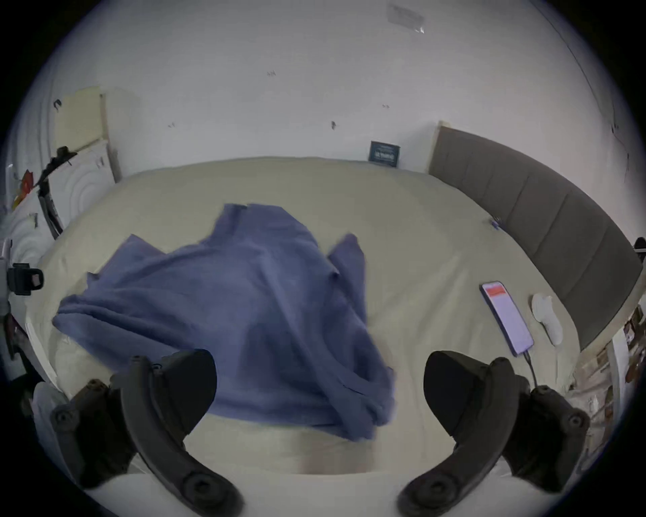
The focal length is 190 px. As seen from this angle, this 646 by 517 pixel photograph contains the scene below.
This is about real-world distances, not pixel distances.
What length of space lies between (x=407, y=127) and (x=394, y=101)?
0.537 feet

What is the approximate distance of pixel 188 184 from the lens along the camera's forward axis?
57.8 centimetres

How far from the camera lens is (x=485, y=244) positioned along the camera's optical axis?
0.368 m

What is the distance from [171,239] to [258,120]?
0.832 meters

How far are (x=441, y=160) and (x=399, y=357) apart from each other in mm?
1093

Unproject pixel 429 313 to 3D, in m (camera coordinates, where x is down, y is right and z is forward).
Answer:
(0.081, 0.156, 0.246)

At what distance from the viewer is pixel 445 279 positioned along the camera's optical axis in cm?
29.3

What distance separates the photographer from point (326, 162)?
79.8 cm

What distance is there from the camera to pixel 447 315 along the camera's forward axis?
243 mm

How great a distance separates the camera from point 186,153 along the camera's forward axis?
0.864 m

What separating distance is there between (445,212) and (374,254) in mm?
326

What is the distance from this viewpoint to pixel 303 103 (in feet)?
2.482

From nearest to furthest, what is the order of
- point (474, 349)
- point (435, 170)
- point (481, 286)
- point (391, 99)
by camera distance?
point (474, 349), point (481, 286), point (391, 99), point (435, 170)

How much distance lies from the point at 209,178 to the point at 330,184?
1.555ft

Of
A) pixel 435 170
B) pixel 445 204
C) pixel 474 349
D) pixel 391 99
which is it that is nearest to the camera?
pixel 474 349

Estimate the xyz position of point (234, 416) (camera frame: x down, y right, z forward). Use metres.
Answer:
(0.168, -0.095, 0.143)

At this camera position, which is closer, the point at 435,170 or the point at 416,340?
the point at 416,340

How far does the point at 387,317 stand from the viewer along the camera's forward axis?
0.244 metres

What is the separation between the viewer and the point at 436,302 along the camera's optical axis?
0.261 metres

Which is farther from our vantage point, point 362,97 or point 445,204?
point 362,97

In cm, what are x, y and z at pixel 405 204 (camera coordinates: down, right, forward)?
(-15.2, 23.2, 49.2)

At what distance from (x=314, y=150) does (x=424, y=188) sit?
0.620m
